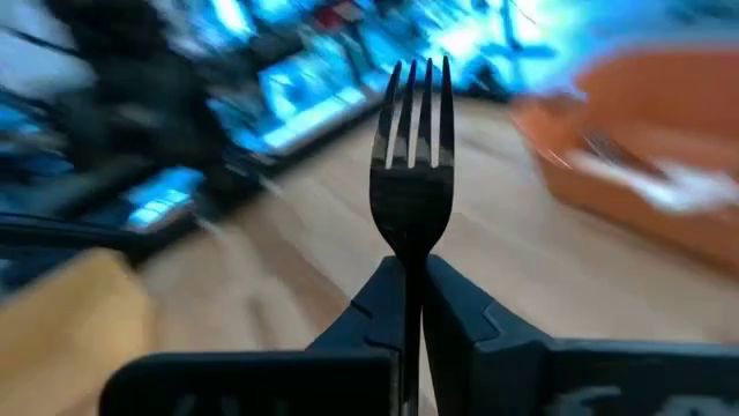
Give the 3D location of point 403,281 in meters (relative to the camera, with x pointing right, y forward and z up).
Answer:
(0.006, 0.086, -0.017)

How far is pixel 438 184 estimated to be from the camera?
0.09 metres

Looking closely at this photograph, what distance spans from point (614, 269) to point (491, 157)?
194mm

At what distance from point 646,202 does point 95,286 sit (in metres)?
0.54

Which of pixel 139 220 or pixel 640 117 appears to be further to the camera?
pixel 139 220

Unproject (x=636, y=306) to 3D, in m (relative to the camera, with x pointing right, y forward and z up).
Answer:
(0.165, 0.234, -0.062)

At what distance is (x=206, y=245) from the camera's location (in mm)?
511

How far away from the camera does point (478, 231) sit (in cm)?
33.9

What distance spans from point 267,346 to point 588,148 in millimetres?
349

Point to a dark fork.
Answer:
(412, 202)

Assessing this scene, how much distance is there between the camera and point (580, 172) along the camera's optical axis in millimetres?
273

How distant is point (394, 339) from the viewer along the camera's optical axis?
0.199 ft

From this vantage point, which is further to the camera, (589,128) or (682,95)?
(589,128)

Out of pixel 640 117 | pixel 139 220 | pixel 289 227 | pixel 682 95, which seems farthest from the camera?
pixel 139 220

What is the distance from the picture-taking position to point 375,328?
0.06 metres

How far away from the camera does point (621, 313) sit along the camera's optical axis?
23.4cm

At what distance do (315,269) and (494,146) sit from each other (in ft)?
0.81

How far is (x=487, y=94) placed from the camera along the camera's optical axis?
53.5cm
